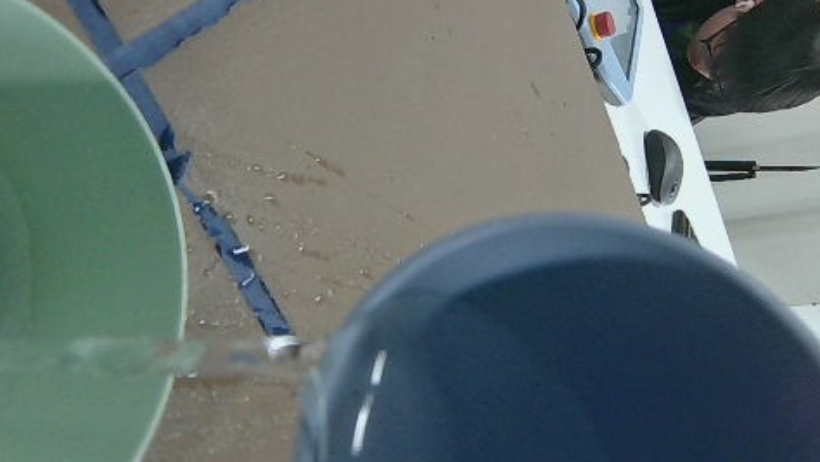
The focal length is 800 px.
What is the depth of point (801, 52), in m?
1.315
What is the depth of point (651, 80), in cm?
120.2
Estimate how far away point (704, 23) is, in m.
1.452
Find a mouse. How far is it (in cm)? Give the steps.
Position in the image: (661, 151)
Endpoints: (661, 131), (667, 203)
Size in the image = √((667 - 661)² + (203 - 131)²) = 72 px
True size ≈ 9.9 cm
Depth = focal length × true size / size in the image = 800 × 9.9 / 72 = 110.0 cm
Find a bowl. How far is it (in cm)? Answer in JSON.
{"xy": [51, 213], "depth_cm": 19.3}
